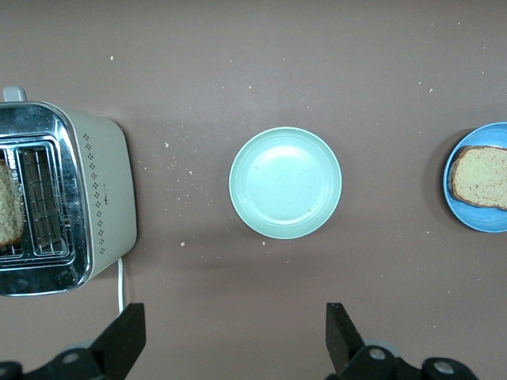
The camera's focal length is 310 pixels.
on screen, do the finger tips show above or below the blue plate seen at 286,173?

below

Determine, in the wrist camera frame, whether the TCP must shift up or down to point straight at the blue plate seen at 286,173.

up

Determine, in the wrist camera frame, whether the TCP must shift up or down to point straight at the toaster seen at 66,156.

up

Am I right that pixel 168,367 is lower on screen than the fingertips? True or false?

true

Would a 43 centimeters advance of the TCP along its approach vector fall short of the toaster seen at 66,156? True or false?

false

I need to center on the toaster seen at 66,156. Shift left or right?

left

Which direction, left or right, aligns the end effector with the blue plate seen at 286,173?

right

